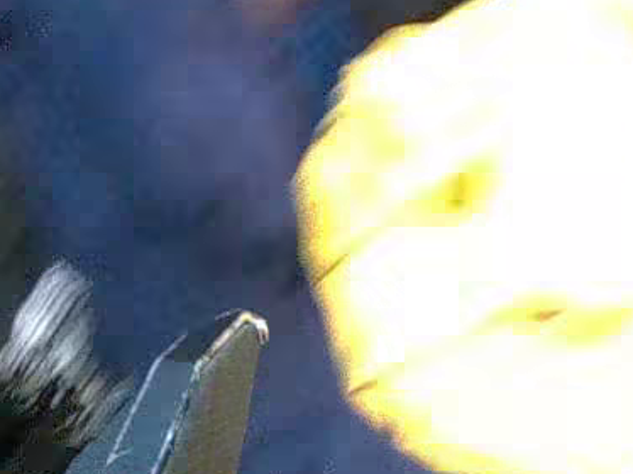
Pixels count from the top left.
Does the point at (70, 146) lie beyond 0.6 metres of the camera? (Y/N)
N
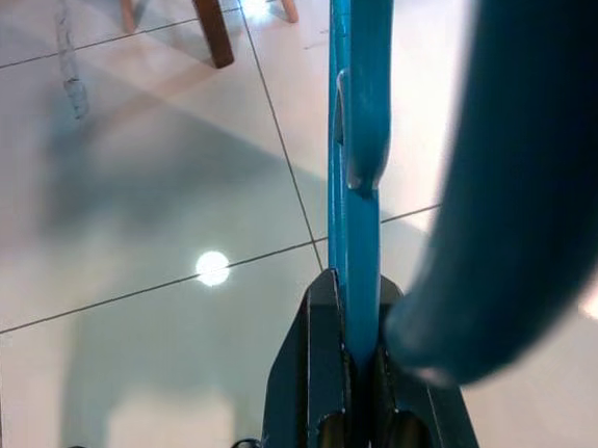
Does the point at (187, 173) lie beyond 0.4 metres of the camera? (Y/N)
Y
